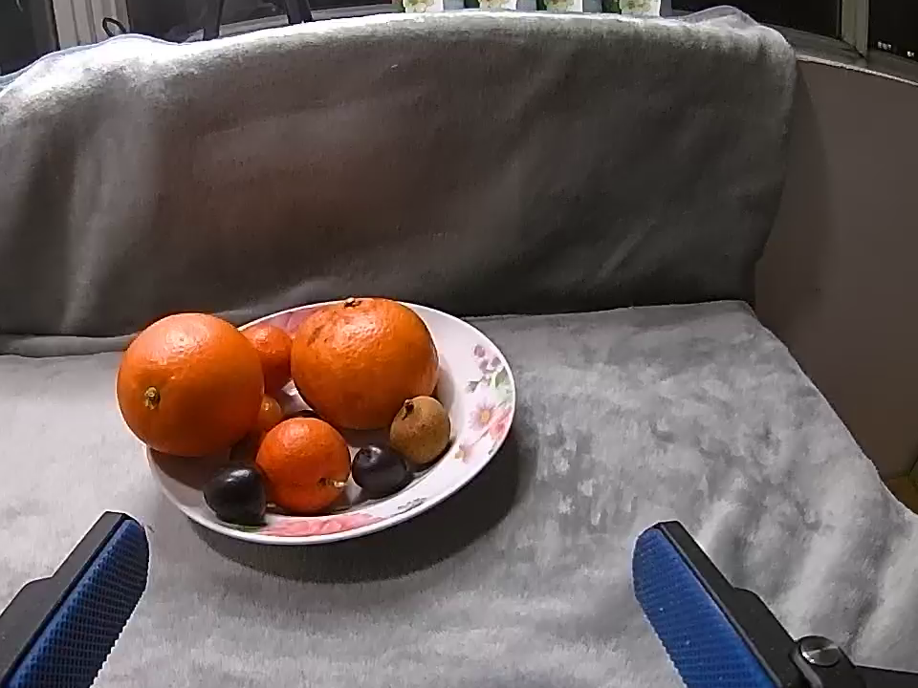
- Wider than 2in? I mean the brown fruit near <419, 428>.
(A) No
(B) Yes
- (A) No
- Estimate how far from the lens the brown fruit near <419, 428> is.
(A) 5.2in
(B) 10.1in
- (B) 10.1in
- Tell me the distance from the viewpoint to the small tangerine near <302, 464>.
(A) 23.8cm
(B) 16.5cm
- (A) 23.8cm
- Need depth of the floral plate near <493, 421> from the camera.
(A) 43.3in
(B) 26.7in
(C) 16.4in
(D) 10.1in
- (D) 10.1in
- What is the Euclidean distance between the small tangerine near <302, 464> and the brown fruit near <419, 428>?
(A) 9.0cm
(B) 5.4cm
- (B) 5.4cm
